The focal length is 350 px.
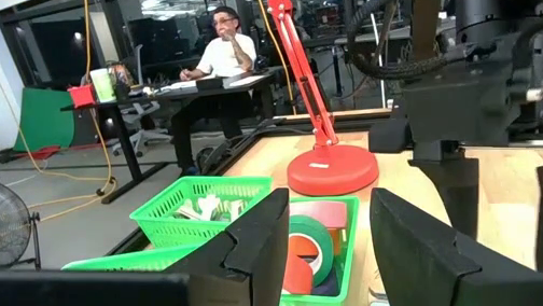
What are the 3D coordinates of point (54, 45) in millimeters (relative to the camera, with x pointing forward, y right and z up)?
(3899, -2350, 1168)

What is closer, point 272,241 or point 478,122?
point 272,241

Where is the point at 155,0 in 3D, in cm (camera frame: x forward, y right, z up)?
(381.2, -124.9, 165.5)

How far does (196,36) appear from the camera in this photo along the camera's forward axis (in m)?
3.81

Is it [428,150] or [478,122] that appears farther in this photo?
[428,150]

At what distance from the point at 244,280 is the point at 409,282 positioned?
1.43 inches

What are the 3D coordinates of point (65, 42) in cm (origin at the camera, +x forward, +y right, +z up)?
(387.8, -222.5, 119.9)

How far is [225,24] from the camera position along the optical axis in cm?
262.3

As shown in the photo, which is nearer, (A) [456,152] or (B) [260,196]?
(A) [456,152]

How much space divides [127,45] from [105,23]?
0.31m

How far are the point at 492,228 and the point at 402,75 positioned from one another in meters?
0.28

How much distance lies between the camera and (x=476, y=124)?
0.565 feet

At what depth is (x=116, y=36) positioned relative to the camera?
386.4 cm

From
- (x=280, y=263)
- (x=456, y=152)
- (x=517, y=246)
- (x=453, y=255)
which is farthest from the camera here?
(x=517, y=246)

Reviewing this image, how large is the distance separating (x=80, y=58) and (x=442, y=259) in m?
4.50

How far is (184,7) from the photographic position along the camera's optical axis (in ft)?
12.40

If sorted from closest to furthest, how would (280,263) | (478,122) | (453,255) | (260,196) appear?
(453,255) → (280,263) → (478,122) → (260,196)

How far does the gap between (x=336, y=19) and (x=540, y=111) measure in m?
3.39

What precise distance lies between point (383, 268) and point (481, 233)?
353mm

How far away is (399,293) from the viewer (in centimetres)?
8.0

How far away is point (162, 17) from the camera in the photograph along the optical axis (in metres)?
3.83

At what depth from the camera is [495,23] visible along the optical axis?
195 millimetres

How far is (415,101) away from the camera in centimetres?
19.1
